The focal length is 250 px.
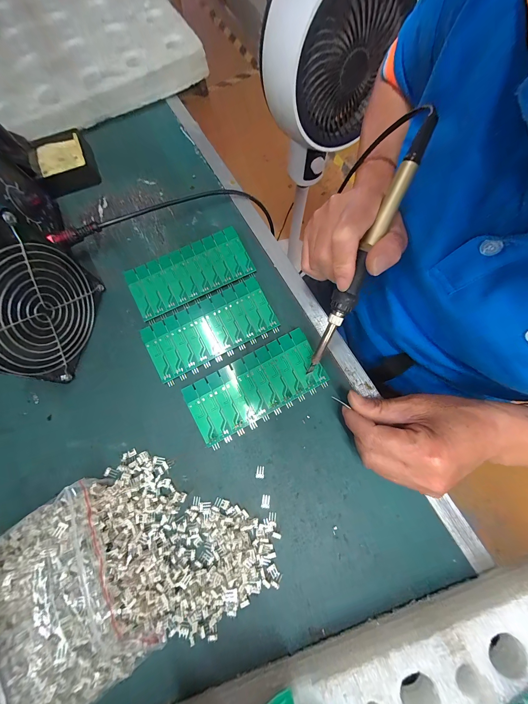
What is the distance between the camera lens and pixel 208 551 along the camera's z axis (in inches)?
8.94

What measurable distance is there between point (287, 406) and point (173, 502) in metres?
0.140

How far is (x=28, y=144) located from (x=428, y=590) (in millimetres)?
641

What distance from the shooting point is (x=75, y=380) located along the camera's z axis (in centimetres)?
26.9

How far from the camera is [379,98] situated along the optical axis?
283 millimetres

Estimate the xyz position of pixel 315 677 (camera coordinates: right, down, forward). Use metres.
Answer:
(0.037, 0.235, 0.182)

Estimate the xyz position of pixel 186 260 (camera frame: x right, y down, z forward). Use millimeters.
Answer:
(-90, -106, 292)

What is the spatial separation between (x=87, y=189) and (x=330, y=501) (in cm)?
46.8

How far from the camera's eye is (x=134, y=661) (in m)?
0.196

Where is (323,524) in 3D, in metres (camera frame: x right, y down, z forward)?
(0.054, 0.158, 0.232)

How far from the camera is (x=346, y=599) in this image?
0.216 meters

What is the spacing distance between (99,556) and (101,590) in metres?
0.023

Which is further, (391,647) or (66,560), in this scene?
(66,560)

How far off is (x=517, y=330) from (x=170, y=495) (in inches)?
12.56

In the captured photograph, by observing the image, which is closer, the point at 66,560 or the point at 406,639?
the point at 406,639

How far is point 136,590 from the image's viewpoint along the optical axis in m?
0.209

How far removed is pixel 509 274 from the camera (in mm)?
180

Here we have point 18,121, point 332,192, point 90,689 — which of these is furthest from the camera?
point 332,192

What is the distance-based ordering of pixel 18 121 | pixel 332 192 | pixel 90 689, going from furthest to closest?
pixel 332 192 > pixel 18 121 > pixel 90 689

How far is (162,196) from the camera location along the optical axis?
0.331m

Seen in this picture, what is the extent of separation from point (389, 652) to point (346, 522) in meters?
0.079

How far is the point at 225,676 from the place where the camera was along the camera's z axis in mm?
206

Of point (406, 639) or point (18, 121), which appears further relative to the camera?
point (18, 121)
